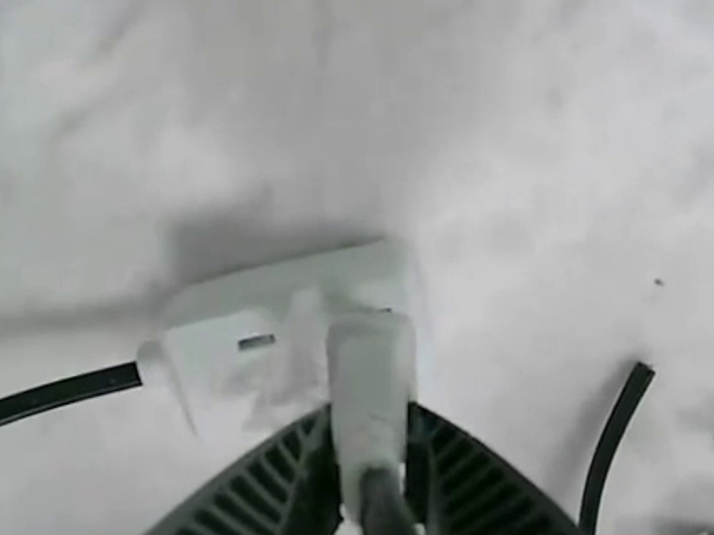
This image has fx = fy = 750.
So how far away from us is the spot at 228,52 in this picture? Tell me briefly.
About 0.122 metres.
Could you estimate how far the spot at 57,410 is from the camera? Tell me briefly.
Depth: 0.155 metres.
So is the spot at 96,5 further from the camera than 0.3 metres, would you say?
nope
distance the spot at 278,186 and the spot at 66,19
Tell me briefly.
Approximately 0.042 metres.
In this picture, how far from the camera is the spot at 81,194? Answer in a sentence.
I'd say 0.137 metres.
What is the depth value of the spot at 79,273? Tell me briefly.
About 0.142 metres from the camera.
